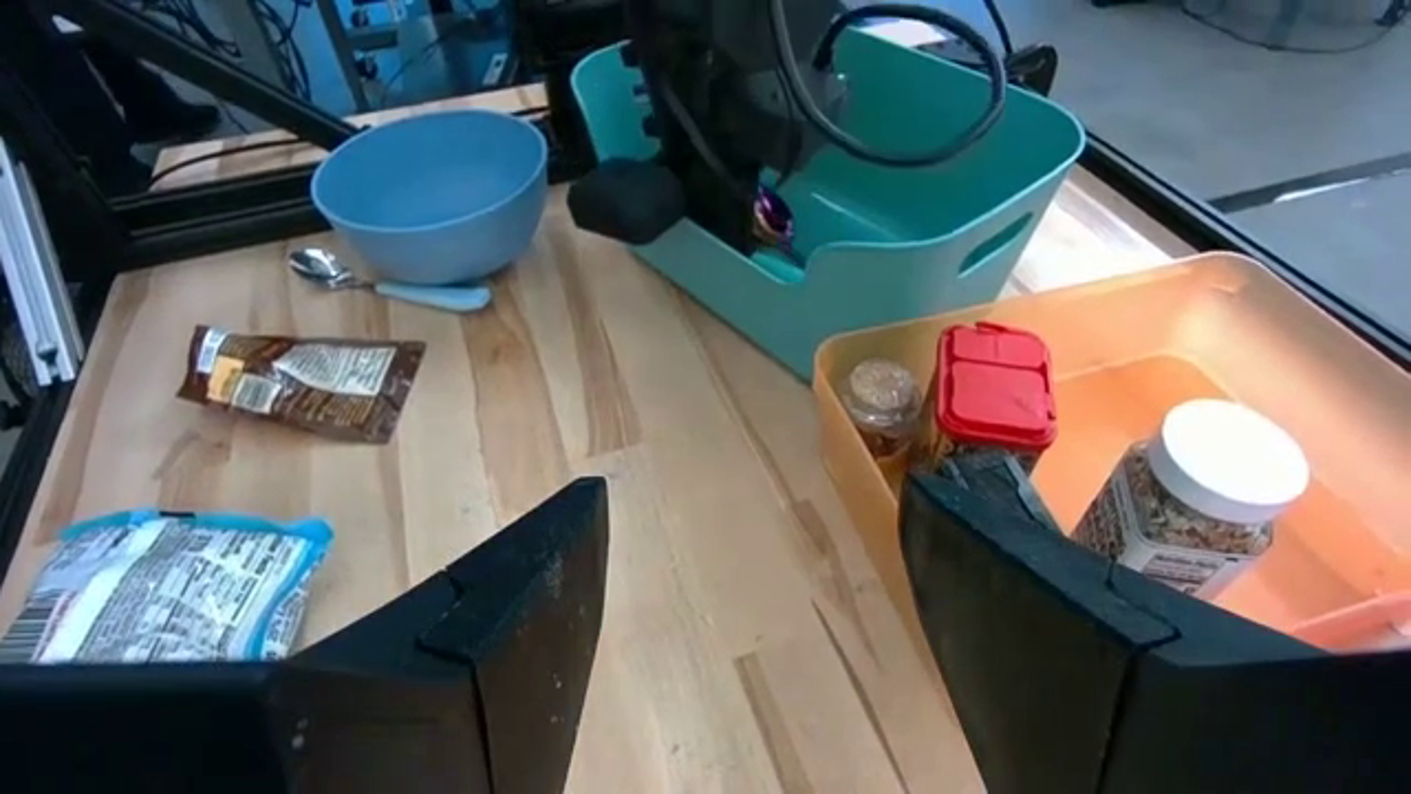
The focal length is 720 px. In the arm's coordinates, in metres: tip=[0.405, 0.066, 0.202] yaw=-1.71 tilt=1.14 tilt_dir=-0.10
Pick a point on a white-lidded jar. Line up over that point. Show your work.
White-lidded jar: pixel (1202, 486)
Where the gripper would land: below the image
Offset right in the image ≈ 0.145 m
Offset up in the image ≈ 0.080 m
Image right, in the arm's axes = (cos(yaw), sin(yaw)) = (cos(-1.71), sin(-1.71)) = (-0.139, -0.990)
Image up, in the arm's axes = (-sin(yaw), cos(yaw)) = (0.990, -0.139)
Move = offset right × image right + offset up × image up = 0.145 × (-0.139, -0.990) + 0.080 × (0.990, -0.139) = (0.059, -0.155) m
Goal = tip + move = (0.405, 0.066) + (0.059, -0.155) = (0.464, -0.089) m
Distance to move = √(0.059² + (-0.155)²) = 0.166 m
Lined up before the move (within 0.02 m)? 0.166 ≥ 0.02, so no
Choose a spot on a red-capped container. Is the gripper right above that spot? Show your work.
Red-capped container: pixel (993, 415)
Where the gripper would land: below the image
Offset right in the image ≈ 0.095 m
Offset up in the image ≈ 0.134 m
Image right, in the arm's axes = (cos(yaw), sin(yaw)) = (cos(-1.71), sin(-1.71)) = (-0.139, -0.990)
Image up, in the arm's axes = (-sin(yaw), cos(yaw)) = (0.990, -0.139)
Move = offset right × image right + offset up × image up = 0.095 × (-0.139, -0.990) + 0.134 × (0.990, -0.139) = (0.119, -0.113) m
Goal = tip + move = (0.405, 0.066) + (0.119, -0.113) = (0.524, -0.047) m
Distance to move = √(0.119² + (-0.113)²) = 0.164 m
Lined up (within 0.02 m)? 0.164 ≥ 0.02, so no
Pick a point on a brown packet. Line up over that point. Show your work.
Brown packet: pixel (320, 384)
Where the gripper would land: below the image
Offset right in the image ≈ -0.252 m
Offset up in the image ≈ 0.232 m
Image right, in the arm's axes = (cos(yaw), sin(yaw)) = (cos(-1.71), sin(-1.71)) = (-0.139, -0.990)
Image up, in the arm's axes = (-sin(yaw), cos(yaw)) = (0.990, -0.139)
Move = offset right × image right + offset up × image up = -0.252 × (-0.139, -0.990) + 0.232 × (0.990, -0.139) = (0.265, 0.217) m
Goal = tip + move = (0.405, 0.066) + (0.265, 0.217) = (0.670, 0.283) m
Distance to move = √(0.265² + 0.217²) = 0.343 m
Lined up before the move (within 0.02 m)? 0.343 ≥ 0.02, so no
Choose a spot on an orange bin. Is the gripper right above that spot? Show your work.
Orange bin: pixel (1182, 331)
Where the gripper would land: below the image
Offset right in the image ≈ 0.249 m
Offset up in the image ≈ 0.250 m
Image right, in the arm's axes = (cos(yaw), sin(yaw)) = (cos(-1.71), sin(-1.71)) = (-0.139, -0.990)
Image up, in the arm's axes = (-sin(yaw), cos(yaw)) = (0.990, -0.139)
Move = offset right × image right + offset up × image up = 0.249 × (-0.139, -0.990) + 0.250 × (0.990, -0.139) = (0.213, -0.281) m
Goal = tip + move = (0.405, 0.066) + (0.213, -0.281) = (0.618, -0.215) m
Distance to move = √(0.213² + (-0.281)²) = 0.353 m
Lined up (within 0.02 m)? 0.353 ≥ 0.02, so no
